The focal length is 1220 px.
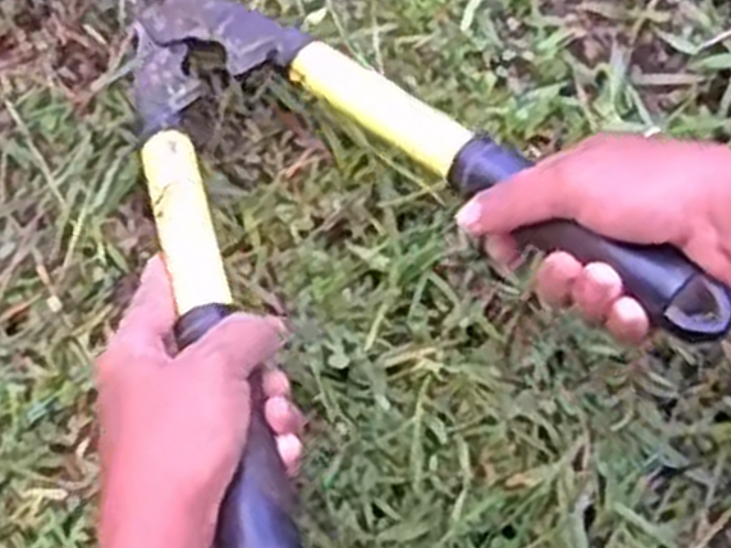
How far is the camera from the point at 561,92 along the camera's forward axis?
2.096 ft

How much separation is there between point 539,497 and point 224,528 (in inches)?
7.16

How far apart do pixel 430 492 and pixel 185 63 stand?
248 millimetres

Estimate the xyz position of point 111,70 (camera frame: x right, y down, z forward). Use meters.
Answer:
(-0.135, -0.109, 0.648)

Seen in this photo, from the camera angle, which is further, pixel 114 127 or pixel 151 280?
pixel 114 127

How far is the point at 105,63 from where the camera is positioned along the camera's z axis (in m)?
0.655

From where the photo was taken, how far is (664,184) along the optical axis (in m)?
0.459

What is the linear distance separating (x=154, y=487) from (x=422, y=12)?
32.7 cm

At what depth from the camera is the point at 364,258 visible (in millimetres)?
625

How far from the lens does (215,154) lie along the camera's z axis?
64.3cm

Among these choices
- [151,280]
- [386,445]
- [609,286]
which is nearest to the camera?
[609,286]

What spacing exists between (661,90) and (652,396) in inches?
6.33

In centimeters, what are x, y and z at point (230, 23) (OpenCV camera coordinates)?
(-6.8, -12.7, 61.5)

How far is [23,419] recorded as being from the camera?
0.610m

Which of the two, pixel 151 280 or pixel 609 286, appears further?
pixel 151 280

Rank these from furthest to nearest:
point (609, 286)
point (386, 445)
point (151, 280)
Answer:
point (386, 445) > point (151, 280) > point (609, 286)

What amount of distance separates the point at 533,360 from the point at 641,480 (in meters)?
0.076

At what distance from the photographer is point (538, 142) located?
0.636 metres

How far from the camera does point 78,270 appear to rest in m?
0.632

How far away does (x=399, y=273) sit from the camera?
2.002ft

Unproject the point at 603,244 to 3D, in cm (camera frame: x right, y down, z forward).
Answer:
(9.4, -1.2, 47.9)

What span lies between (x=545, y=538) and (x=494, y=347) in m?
0.093

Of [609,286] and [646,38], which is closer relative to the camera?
[609,286]
